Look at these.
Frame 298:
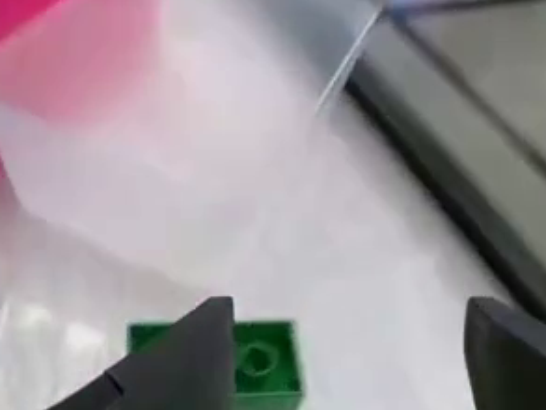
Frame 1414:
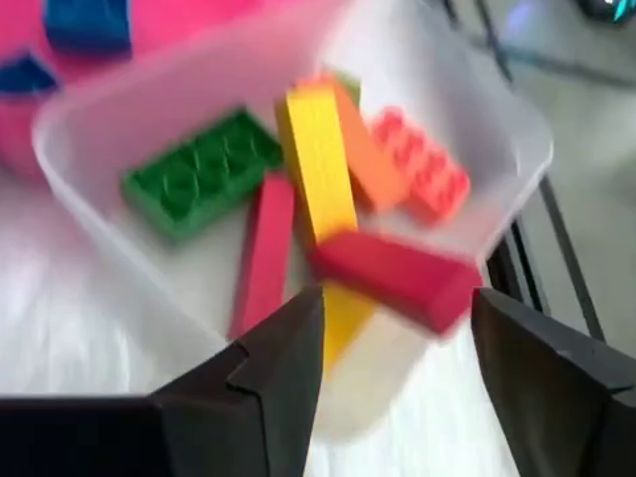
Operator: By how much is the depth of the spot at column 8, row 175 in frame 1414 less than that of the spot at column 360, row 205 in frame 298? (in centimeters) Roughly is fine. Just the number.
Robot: 14
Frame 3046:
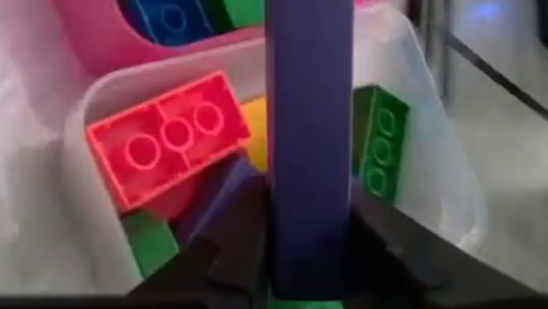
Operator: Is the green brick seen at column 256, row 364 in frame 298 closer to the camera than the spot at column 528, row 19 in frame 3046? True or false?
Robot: True.
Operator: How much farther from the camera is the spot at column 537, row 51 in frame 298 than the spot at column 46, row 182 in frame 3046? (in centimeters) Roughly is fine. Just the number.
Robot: 211
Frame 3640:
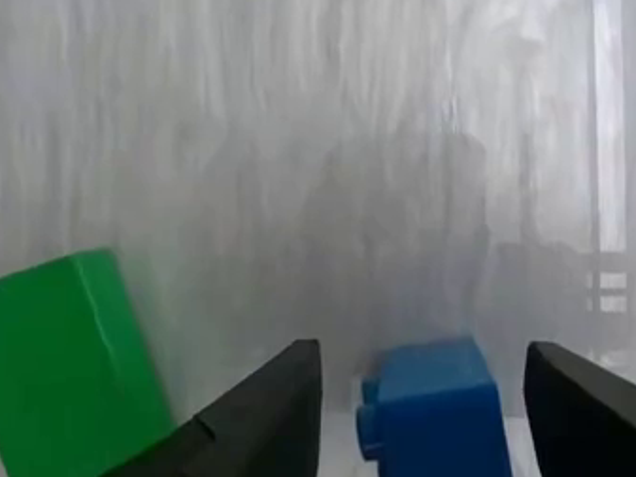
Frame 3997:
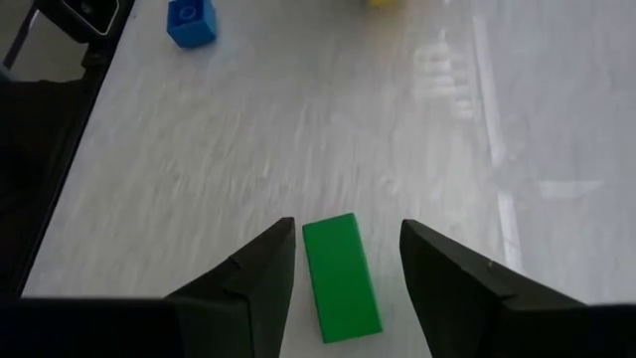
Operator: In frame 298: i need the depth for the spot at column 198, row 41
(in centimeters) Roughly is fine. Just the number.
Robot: 39
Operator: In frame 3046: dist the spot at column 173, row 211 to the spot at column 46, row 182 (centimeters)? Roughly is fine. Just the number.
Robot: 6
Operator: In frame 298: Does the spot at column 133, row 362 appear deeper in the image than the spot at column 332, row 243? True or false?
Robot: False.
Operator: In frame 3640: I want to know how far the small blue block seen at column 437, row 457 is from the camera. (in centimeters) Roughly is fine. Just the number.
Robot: 9
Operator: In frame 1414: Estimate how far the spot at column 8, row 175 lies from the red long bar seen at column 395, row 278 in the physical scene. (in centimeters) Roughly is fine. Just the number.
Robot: 16
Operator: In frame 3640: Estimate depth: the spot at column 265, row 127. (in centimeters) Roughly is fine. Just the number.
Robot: 13
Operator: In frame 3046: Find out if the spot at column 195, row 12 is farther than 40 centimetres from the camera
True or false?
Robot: False.
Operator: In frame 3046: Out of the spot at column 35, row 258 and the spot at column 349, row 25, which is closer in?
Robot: spot at column 349, row 25
